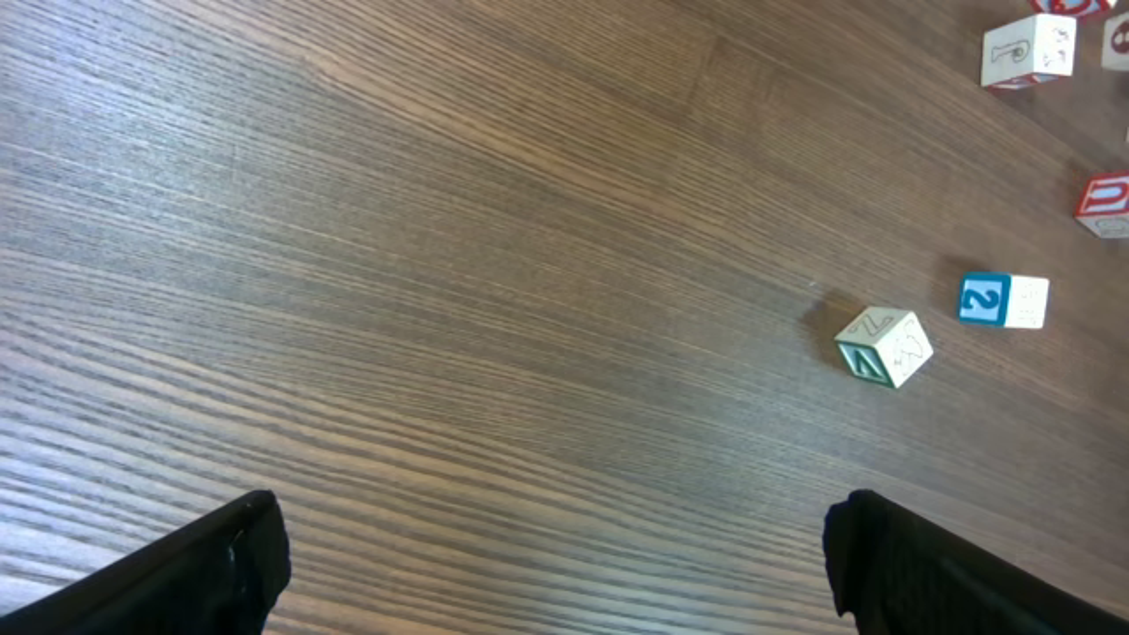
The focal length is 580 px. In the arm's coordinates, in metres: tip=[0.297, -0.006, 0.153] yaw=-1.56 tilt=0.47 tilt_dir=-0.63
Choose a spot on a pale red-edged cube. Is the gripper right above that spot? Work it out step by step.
Pale red-edged cube: pixel (1103, 205)
Spot straight below the gripper: (452, 362)
Gap right in the picture ≈ 0.404 m
Gap up in the picture ≈ 0.087 m
Picture right, in the arm's axes = (cos(yaw), sin(yaw)) = (cos(-1.56), sin(-1.56)) = (0.011, -1.000)
Picture up, in the arm's axes = (-sin(yaw), cos(yaw)) = (1.000, 0.011)
Move = gap right × picture right + gap up × picture up = 0.404 × (0.011, -1.000) + 0.087 × (1.000, 0.011) = (0.091, -0.403) m
New position = tip + move = (0.297, -0.006) + (0.091, -0.403) = (0.388, -0.409) m
Distance to move = √(0.091² + (-0.403)²) = 0.413 m
Lined up (within 0.02 m)? 0.413 ≥ 0.02, so no
